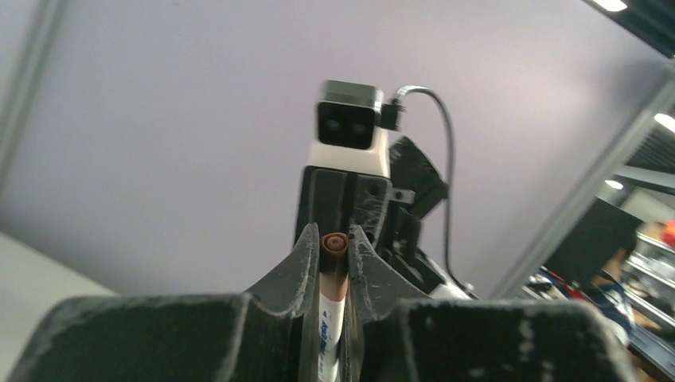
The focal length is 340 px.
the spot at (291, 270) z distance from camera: 9.4 cm
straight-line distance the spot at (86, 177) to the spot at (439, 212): 74.5 cm
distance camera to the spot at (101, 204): 73.2 cm
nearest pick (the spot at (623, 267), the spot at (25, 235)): the spot at (25, 235)
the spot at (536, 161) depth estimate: 65.6 cm
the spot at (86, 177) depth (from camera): 72.0 cm
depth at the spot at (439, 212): 69.2 cm
